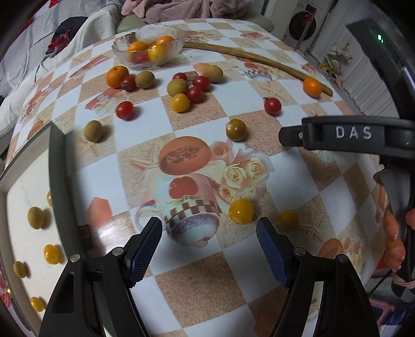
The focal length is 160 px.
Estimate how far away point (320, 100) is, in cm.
22.5
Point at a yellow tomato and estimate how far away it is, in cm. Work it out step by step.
Position in the image: (240, 211)
Edges: (241, 198), (241, 224)
Span in the image = 224 − 198 = 26 px
Actual span ≈ 2.2 cm
Distance from the camera = focal length × actual span / span in the image = 160 × 2.2 / 26 = 13.5 cm
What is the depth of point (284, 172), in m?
0.161
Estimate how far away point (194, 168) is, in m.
0.152
